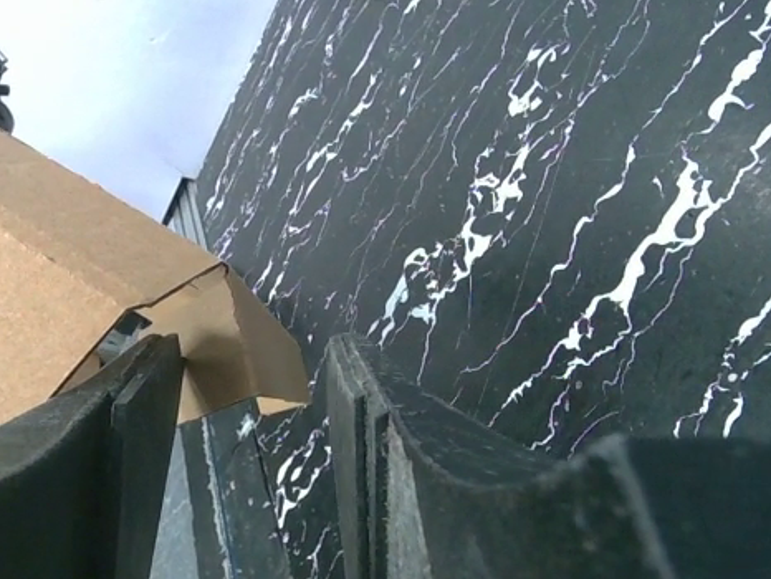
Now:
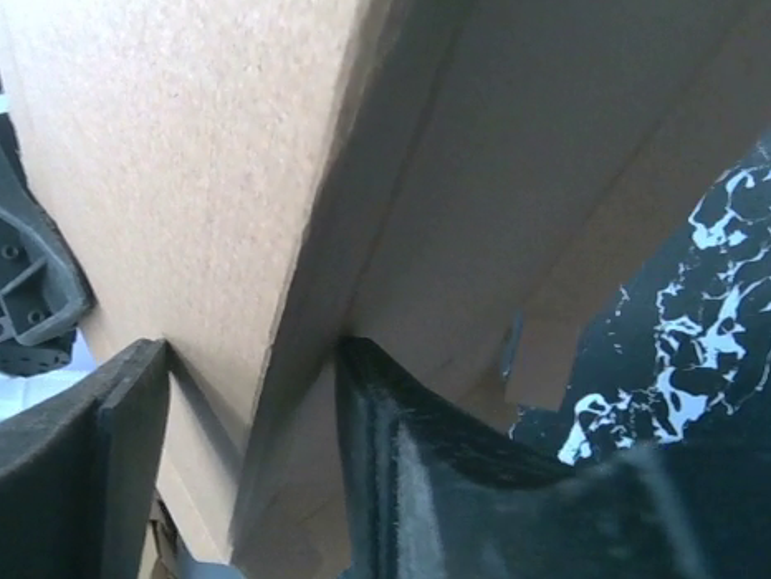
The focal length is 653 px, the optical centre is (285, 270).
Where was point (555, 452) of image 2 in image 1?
[384, 302]
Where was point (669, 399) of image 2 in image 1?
[467, 244]
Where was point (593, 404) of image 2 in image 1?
[417, 257]
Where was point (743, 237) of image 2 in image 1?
[540, 102]
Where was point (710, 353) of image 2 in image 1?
[501, 199]
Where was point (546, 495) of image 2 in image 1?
on the gripper
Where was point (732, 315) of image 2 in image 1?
[520, 166]
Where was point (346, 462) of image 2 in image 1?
on the gripper
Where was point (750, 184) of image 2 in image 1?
[552, 58]
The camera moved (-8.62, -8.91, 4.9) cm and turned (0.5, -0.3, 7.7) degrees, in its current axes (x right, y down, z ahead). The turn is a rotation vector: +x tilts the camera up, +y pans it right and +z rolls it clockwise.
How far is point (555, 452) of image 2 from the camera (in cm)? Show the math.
In image 1: (384, 302)
Lens distortion: small
With the camera's turn undone = (384, 302) rotated by (-0.5, 0.3, -7.7) degrees = (391, 294)
Parallax in x = 391 - 555 = -164 px
Pixels from centre = 391 - 285 = 106 px
Depth = (focal length * move right - pixels from centre * move ahead) / parallax = (653 * (-8.62) - 106 * 4.9) / (-164) = (-5628.86 - 519.4) / (-164) = -6148.26 / (-164) = 37.5 cm
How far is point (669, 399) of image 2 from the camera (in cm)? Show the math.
In image 1: (467, 244)
Lens distortion: small
With the camera's turn undone = (467, 244) rotated by (-0.5, 0.3, -7.7) degrees = (466, 225)
Parallax in x = 466 - 669 = -203 px
Pixels from centre = 466 - 285 = 181 px
Depth = (focal length * move right - pixels from centre * move ahead) / parallax = (653 * (-8.62) - 181 * 4.9) / (-203) = (-5628.86 - 886.9) / (-203) = -6515.76 / (-203) = 32.1 cm
